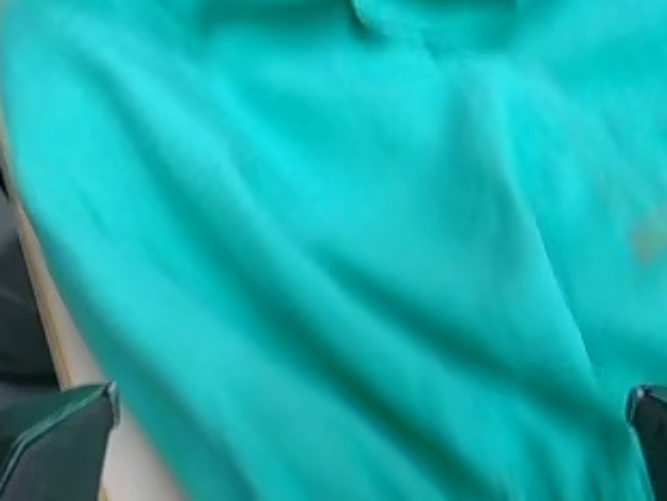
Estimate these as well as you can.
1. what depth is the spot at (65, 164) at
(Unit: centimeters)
26.6
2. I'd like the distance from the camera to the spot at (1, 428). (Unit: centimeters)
8.1
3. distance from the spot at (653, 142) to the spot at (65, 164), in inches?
6.9
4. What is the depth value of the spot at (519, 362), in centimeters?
18.8
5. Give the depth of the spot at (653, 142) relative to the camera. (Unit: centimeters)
23.8
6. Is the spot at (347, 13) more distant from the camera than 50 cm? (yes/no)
no
